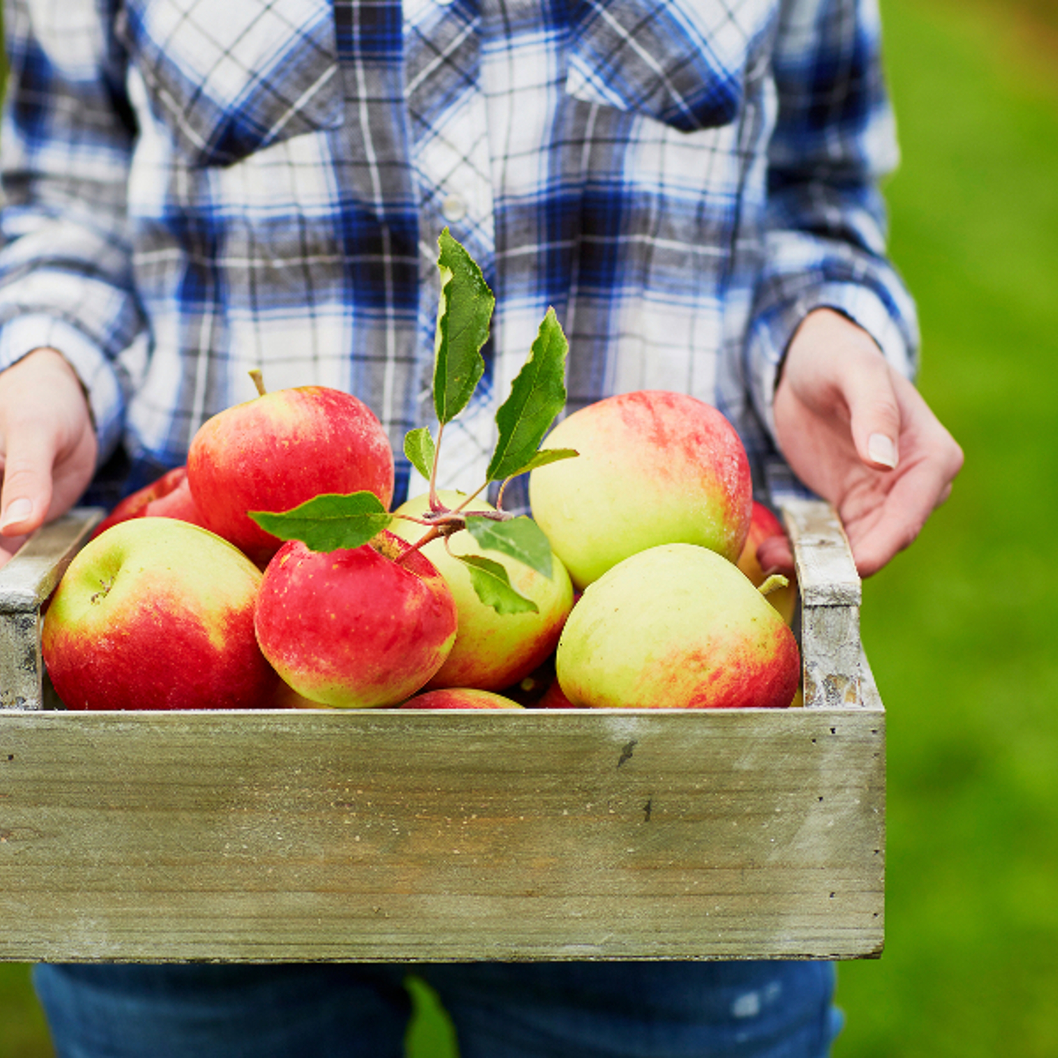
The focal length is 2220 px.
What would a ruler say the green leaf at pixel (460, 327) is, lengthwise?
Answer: 0.066 m
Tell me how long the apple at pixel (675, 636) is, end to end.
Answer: 0.085 m
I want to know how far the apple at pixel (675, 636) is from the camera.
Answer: 0.793 m
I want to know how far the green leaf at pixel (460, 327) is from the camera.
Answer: 0.782 m
